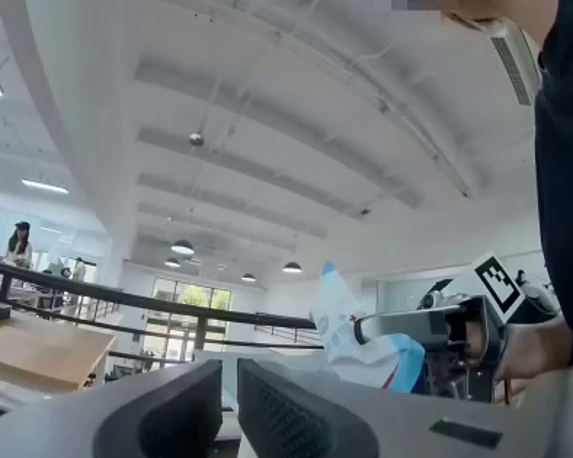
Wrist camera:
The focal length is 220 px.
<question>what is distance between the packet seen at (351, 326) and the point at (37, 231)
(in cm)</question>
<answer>755.8</answer>
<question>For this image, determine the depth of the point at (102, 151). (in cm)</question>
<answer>214.7</answer>
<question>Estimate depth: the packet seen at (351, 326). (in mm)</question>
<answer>176</answer>
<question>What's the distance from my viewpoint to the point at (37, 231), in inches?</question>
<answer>142.1</answer>
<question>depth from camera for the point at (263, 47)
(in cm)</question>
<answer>215.5</answer>
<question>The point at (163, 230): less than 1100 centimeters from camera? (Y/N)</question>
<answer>Y</answer>
